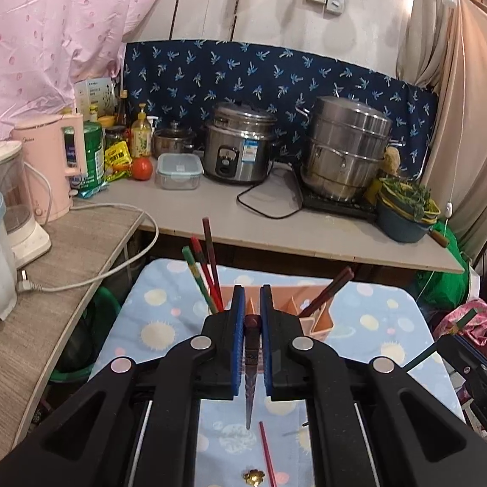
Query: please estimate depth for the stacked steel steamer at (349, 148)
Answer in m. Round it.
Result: Around 0.73 meters
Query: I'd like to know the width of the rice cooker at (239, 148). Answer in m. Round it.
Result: Around 0.23 meters
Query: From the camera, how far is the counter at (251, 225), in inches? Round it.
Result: Around 28 inches
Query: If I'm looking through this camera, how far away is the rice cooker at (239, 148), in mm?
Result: Around 824 millimeters
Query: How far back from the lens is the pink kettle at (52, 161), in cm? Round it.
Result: Around 46 centimeters
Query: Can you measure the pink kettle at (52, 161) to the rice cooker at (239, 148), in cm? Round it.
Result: Around 56 centimeters
